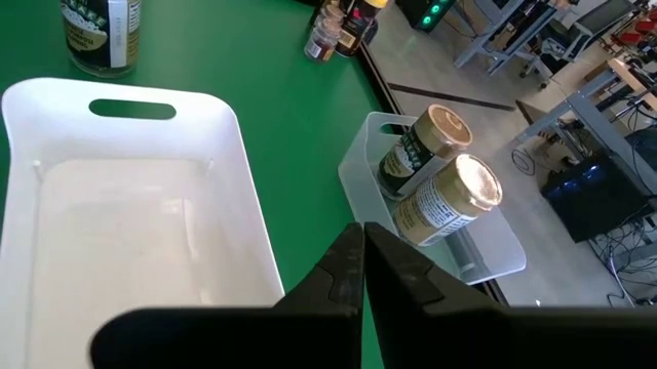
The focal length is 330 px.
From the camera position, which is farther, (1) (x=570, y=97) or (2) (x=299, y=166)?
(1) (x=570, y=97)

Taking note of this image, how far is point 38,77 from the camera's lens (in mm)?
294

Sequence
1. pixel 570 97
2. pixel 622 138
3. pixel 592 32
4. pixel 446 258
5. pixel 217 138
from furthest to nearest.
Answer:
pixel 592 32, pixel 570 97, pixel 622 138, pixel 446 258, pixel 217 138

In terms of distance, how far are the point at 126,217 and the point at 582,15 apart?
441.4cm

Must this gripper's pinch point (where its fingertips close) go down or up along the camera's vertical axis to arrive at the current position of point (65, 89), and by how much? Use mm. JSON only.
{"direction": "up", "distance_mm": 79}

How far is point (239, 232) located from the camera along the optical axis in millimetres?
264

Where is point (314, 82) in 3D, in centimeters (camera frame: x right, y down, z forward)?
(-1.6, -14.6, 48.3)

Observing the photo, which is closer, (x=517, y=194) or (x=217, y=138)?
(x=217, y=138)

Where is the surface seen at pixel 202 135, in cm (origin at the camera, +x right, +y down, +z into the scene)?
(-10.5, -4.1, 28.5)

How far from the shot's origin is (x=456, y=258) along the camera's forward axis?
40.7 centimetres

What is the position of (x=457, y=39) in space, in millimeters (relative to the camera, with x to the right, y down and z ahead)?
(1333, -1462, 3369)

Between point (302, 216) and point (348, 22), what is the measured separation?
0.338 meters

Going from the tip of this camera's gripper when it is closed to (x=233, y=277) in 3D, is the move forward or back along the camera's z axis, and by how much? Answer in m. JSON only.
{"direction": "forward", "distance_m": 0.161}

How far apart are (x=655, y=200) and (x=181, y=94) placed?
285.8cm

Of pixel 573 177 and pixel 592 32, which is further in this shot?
pixel 592 32

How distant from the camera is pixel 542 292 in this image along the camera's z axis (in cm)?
184.9

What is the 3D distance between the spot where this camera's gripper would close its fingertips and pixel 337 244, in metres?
0.023

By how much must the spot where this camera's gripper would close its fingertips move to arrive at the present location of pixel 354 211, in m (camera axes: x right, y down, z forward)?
(0.021, 0.013, 0.261)

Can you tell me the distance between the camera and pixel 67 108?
224 mm

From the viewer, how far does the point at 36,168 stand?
23.7cm

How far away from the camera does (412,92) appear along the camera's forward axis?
7.855ft

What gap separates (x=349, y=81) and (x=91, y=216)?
15.58 inches

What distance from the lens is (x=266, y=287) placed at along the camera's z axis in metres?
0.217

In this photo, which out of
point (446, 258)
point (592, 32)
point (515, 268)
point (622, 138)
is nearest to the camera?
point (515, 268)

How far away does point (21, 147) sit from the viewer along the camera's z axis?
0.209 metres

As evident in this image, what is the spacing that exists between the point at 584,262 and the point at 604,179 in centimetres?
57.6

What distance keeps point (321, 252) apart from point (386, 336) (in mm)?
252
